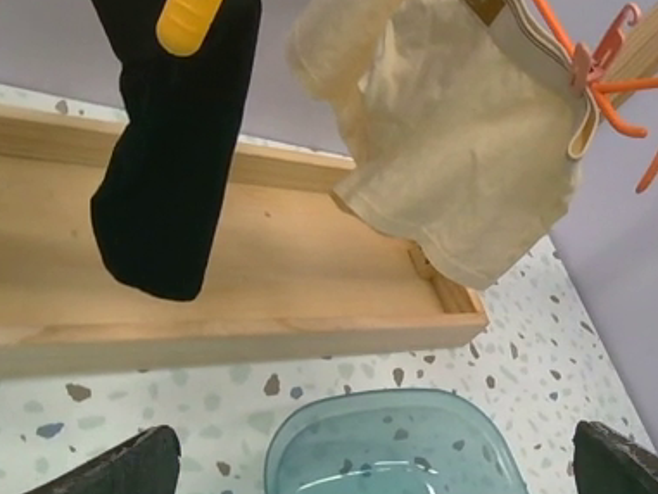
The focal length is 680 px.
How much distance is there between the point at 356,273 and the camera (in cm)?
79.3

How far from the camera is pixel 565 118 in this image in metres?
0.46

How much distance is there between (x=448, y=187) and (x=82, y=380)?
0.33 metres

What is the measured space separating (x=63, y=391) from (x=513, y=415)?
0.50m

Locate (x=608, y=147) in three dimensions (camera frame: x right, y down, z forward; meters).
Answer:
(0.437, -0.156, 1.025)

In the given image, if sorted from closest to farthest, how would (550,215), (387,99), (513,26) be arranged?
(513,26) < (550,215) < (387,99)

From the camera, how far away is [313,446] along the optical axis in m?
0.62

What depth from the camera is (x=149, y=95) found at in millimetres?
317

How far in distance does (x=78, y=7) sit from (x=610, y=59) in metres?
0.49

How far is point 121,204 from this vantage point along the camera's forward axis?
383mm

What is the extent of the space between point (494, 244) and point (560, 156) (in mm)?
101

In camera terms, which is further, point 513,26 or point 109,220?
point 513,26

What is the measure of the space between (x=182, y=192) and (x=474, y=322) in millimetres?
482

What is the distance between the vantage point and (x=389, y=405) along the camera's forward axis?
0.59m

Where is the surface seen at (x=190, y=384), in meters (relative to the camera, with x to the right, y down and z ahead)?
(-0.121, 0.122, 0.605)

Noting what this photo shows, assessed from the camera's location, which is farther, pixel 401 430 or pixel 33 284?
pixel 401 430

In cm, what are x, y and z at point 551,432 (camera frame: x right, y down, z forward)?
(27.8, 23.2, 79.9)

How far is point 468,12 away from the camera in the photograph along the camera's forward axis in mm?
494

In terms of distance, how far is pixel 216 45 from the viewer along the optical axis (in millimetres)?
309

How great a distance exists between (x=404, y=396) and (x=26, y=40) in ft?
1.59

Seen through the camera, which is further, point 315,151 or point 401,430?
point 315,151

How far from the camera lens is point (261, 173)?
785 mm

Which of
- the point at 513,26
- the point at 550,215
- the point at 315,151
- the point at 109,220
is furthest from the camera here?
the point at 315,151
